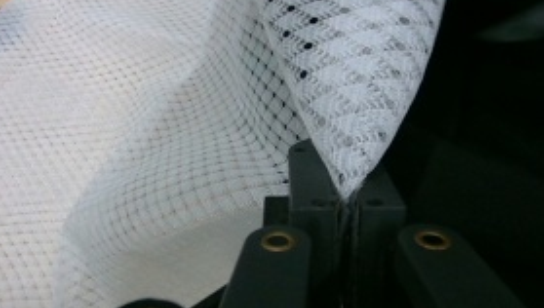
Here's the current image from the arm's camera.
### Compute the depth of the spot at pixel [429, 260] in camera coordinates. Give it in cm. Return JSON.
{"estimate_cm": 6.5}

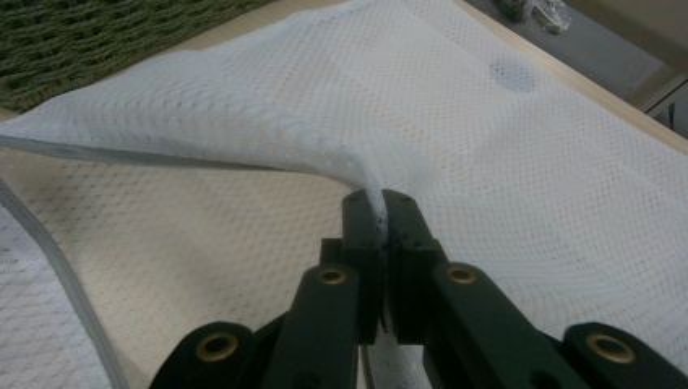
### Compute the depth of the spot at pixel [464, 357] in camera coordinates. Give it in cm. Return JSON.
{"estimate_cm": 5.5}

